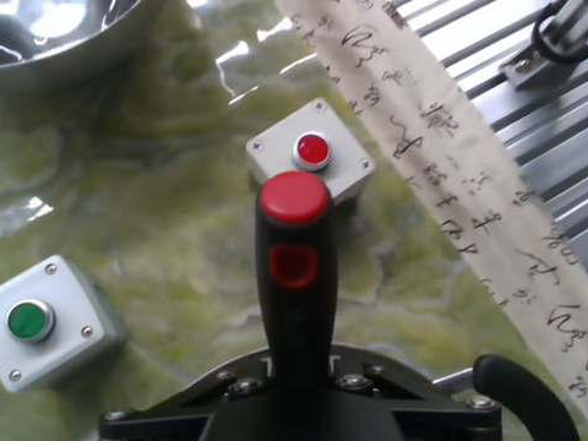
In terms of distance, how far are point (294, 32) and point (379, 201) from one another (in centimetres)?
18.6

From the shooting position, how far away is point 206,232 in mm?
481

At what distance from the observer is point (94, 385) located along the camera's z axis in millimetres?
444

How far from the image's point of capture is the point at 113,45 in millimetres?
405

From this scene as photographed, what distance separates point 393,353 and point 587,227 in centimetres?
22.0

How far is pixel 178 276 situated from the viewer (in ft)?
1.54

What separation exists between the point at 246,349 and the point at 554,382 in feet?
0.85

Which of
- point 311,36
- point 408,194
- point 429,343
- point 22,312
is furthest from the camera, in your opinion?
point 311,36

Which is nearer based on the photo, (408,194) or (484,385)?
(484,385)

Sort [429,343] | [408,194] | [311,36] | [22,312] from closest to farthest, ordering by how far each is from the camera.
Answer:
[22,312] < [429,343] < [408,194] < [311,36]

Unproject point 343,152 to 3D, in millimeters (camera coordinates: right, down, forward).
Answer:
(38, -52, 420)

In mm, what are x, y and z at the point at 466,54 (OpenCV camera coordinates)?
(171, -165, 546)

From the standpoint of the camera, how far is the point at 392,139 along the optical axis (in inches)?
20.01

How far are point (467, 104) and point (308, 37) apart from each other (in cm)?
16.7

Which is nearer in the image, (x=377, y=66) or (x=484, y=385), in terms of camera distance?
(x=484, y=385)

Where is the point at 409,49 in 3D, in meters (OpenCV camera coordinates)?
(0.113, -0.167, 0.536)

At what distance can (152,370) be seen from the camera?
0.45m

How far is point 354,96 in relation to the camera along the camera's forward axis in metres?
0.52

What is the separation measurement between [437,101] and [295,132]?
17.6 centimetres

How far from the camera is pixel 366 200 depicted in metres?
0.50

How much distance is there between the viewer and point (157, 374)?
17.66 inches

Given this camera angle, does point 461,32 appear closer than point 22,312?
No

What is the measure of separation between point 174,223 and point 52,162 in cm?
12.0
